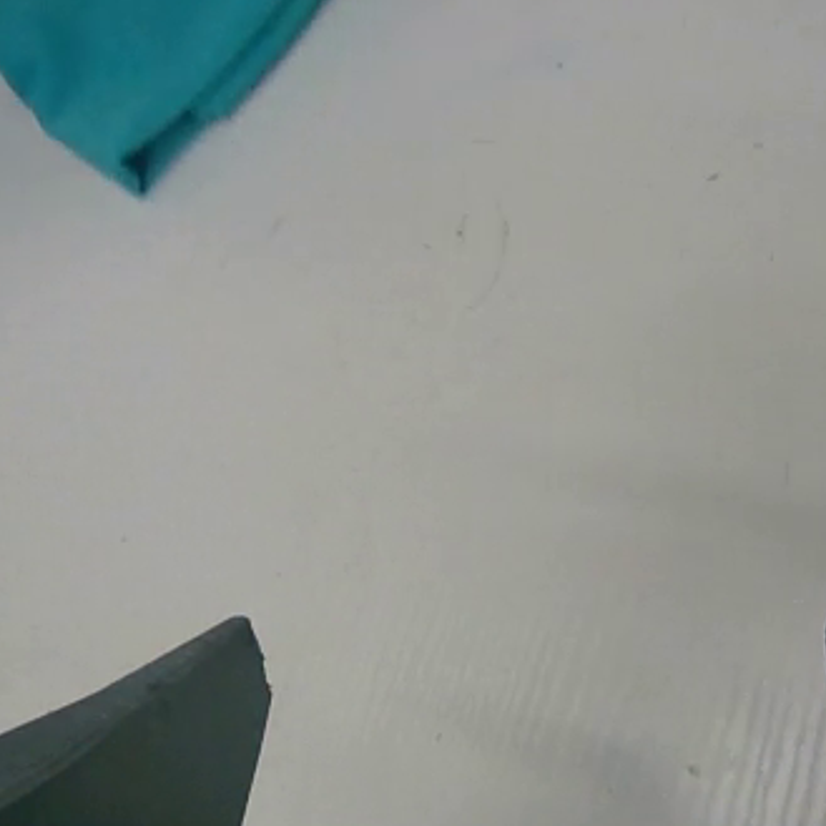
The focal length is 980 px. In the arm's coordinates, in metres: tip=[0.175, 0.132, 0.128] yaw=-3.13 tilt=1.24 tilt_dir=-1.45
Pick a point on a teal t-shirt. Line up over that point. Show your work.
Teal t-shirt: pixel (104, 3)
Where the gripper would land: (700, 737)
Gap right in the image ~ -0.209 m
Gap up in the image ~ 0.282 m
Image right, in the arm's axes = (cos(yaw), sin(yaw)) = (cos(-3.13), sin(-3.13)) = (-1.000, -0.012)
Image up, in the arm's axes = (-sin(yaw), cos(yaw)) = (0.012, -1.000)
Move = gap right * image right + gap up * image up = -0.209 * (-1.000, -0.012) + 0.282 * (0.012, -1.000) = (0.212, -0.279) m
Target = tip + move = (0.175, 0.132) + (0.212, -0.279) = (0.387, -0.147) m
Length of the move = sqrt(0.212**2 + (-0.279)**2) = 0.350 m
Already lined up (within 0.02 m)? 0.350 >= 0.02, so no
